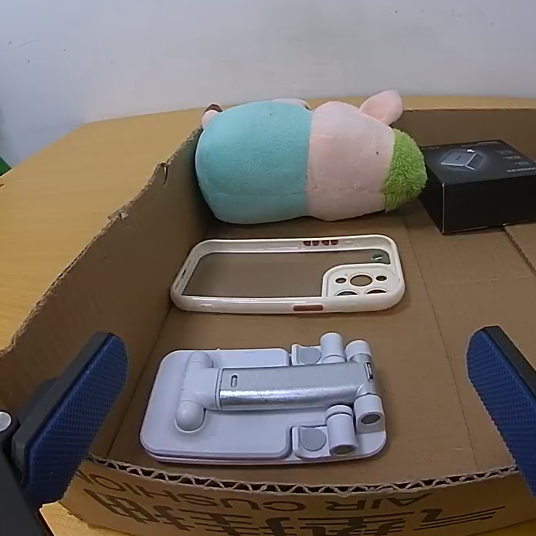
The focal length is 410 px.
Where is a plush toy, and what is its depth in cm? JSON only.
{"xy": [274, 160], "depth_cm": 29.7}
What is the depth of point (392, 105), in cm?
32.7
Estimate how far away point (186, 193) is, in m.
0.30
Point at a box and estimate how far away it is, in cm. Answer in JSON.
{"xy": [482, 184], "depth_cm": 29.7}
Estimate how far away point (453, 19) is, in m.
0.79
